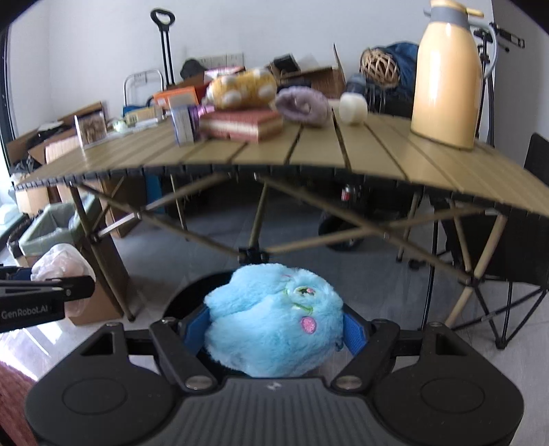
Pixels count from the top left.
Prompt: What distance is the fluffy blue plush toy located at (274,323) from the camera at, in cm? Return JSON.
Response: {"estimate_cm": 11}

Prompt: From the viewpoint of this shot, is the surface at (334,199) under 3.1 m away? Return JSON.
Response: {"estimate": true}

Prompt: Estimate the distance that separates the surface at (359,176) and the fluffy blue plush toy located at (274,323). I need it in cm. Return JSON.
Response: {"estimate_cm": 17}

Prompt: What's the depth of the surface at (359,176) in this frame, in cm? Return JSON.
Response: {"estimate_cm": 22}

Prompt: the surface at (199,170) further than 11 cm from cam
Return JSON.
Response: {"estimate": true}

